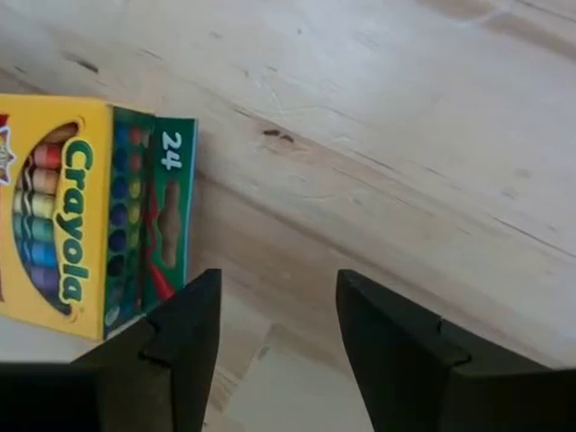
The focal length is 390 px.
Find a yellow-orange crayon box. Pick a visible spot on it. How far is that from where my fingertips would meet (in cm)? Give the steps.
Where the fingertips would meet: pixel (280, 284), depth ≈ 10.9 cm
Yellow-orange crayon box: pixel (35, 209), depth ≈ 11.9 cm
Forward = object depth - fingertip depth = 11.9 - 10.9 = 1.0 cm
Right of the fingertips ≈ -7.4 cm
Down from the fingertips ≈ -2.1 cm
Distance = √(forward² + right² + down²) = √(1.0² + (-7.4)² + (-2.1)²) = 7.8 cm
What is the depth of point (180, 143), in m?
0.124
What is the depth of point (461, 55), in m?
0.117
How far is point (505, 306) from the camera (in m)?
0.123
